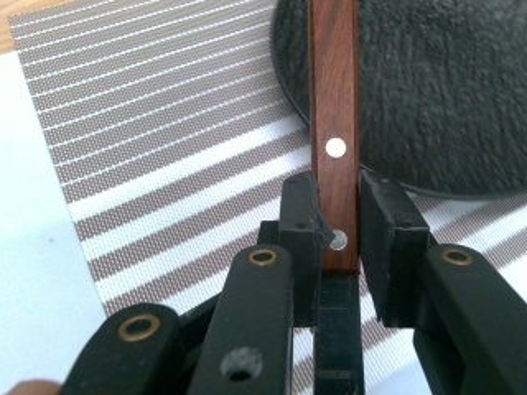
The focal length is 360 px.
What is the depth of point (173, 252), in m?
0.183
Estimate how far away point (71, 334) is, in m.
0.165
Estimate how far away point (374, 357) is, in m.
0.172
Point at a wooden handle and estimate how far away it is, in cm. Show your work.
Pixel: (336, 86)
Edges: (312, 136), (358, 136)
Size in pixels = 358 - 312 = 46 px
True size: about 1.3 cm
Distance = focal length * true size / size in pixels = 360 * 1.3 / 46 = 10.2 cm
